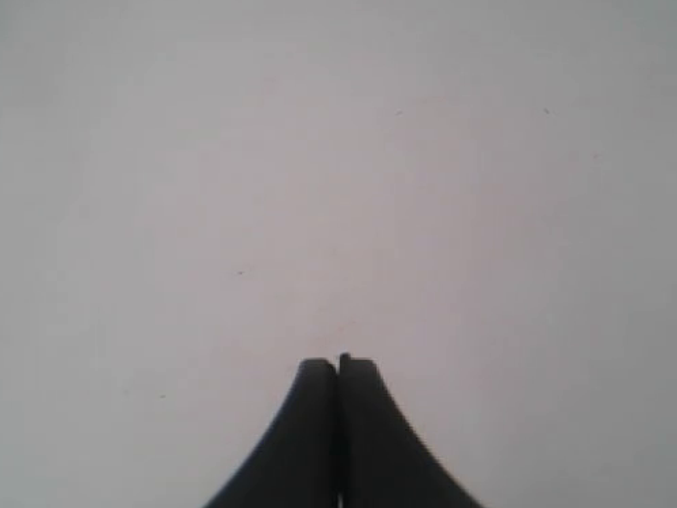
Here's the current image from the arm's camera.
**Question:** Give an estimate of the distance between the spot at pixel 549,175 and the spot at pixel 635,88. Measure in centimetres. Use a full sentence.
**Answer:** A straight line from the spot at pixel 549,175 to the spot at pixel 635,88 would be 10.6 cm long.

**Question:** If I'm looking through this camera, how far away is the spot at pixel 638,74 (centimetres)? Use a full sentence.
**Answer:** The estimated depth of the spot at pixel 638,74 from the camera is 44.3 cm.

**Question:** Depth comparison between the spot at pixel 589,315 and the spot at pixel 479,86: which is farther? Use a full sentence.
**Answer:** When the spot at pixel 589,315 and the spot at pixel 479,86 are compared by camera distance, the farther is the spot at pixel 479,86.

